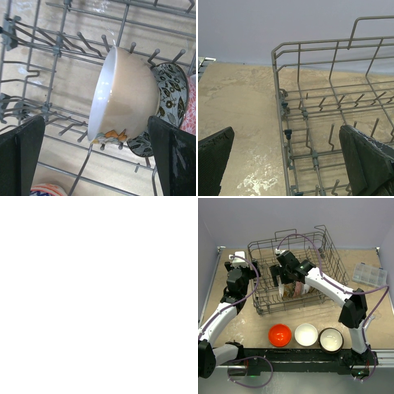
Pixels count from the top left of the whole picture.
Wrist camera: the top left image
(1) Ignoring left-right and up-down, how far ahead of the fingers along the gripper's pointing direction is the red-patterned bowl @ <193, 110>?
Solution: 15 millimeters ahead.
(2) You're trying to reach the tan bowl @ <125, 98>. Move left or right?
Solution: I'd say right.
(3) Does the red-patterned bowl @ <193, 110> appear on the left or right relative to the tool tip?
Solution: My answer: right.
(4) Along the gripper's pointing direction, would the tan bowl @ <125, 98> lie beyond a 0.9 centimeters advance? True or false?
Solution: True.
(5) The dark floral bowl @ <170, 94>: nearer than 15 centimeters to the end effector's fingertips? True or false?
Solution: True.
